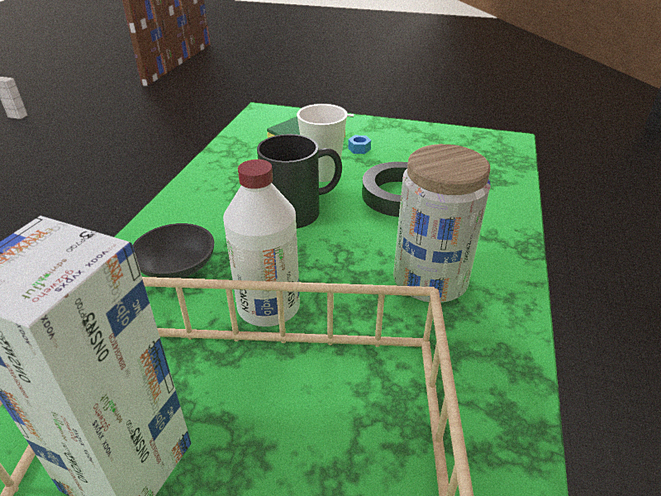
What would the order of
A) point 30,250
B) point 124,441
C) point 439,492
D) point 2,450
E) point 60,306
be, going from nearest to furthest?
point 60,306, point 30,250, point 124,441, point 439,492, point 2,450

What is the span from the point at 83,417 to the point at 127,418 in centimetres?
4.3

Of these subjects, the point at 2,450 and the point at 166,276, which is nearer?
the point at 2,450

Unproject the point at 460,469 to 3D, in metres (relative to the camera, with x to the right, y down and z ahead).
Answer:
(0.083, 0.140, 0.325)

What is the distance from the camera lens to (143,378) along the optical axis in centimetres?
33.7

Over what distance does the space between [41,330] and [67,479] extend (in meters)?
0.174

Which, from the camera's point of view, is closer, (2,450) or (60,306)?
(60,306)

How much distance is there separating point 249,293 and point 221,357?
0.218ft

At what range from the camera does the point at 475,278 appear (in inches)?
23.10

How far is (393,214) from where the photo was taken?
2.242 ft

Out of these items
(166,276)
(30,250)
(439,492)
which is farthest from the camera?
(166,276)

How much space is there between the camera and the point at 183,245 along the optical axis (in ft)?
2.047

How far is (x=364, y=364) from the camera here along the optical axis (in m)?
0.488

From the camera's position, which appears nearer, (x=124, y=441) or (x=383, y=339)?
(x=124, y=441)

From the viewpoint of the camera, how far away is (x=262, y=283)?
1.522 feet

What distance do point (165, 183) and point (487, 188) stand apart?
2.023 m

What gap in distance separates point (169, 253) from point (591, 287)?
1.576 metres

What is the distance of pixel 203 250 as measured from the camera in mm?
611

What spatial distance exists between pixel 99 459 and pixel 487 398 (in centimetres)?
31.7

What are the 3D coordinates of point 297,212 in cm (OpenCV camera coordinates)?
(-4.2, -4.5, 64.8)

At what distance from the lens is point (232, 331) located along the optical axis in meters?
0.510

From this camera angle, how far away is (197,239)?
0.621 m

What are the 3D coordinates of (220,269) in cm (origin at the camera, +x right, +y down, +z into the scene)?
(-12.9, 2.5, 59.9)
